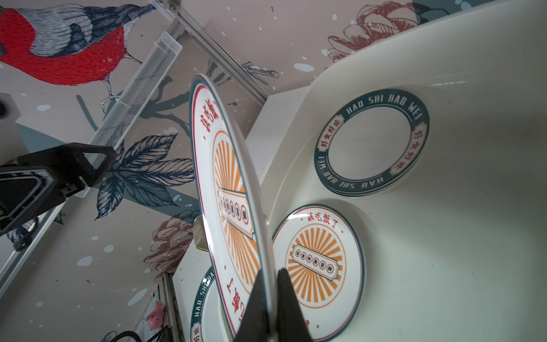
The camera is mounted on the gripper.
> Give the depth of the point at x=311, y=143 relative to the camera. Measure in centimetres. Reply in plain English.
From the viewpoint of this photo, the point at x=311, y=143 is 40.3 cm away.
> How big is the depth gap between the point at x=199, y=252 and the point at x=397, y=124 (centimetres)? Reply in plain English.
Relative to the camera, the point at x=199, y=252 is deeper than the point at x=397, y=124 by 30.1 cm.
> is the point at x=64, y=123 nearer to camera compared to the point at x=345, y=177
No.
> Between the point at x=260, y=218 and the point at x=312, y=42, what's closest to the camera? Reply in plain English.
Depth-wise, of the point at x=260, y=218 and the point at x=312, y=42, the nearer is the point at x=260, y=218.
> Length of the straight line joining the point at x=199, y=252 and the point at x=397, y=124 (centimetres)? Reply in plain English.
The distance separating the point at x=199, y=252 and the point at x=397, y=124 is roughly 59.6 cm.
